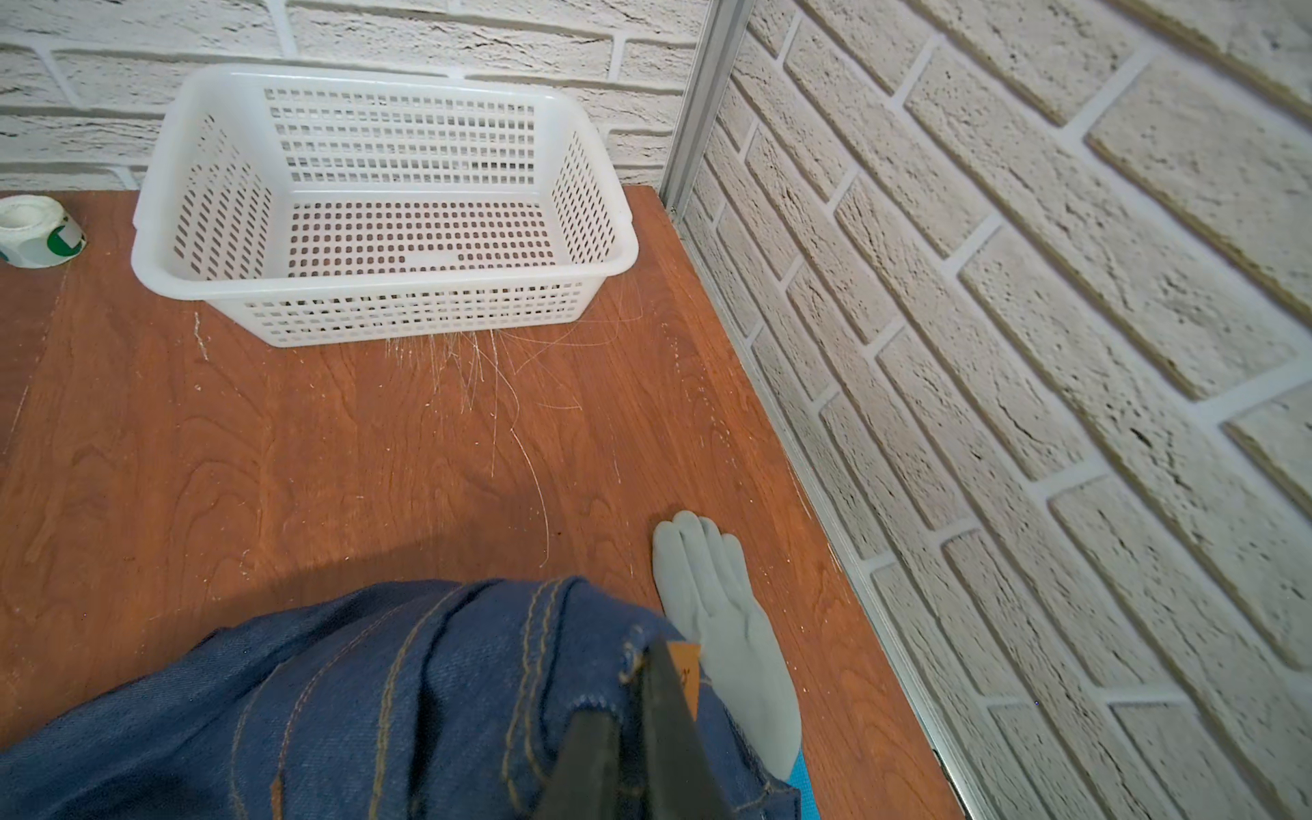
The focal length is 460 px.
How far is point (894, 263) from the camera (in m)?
0.375
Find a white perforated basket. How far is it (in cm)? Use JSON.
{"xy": [352, 206], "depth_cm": 48.8}
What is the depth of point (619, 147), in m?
0.597
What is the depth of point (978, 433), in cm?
33.4
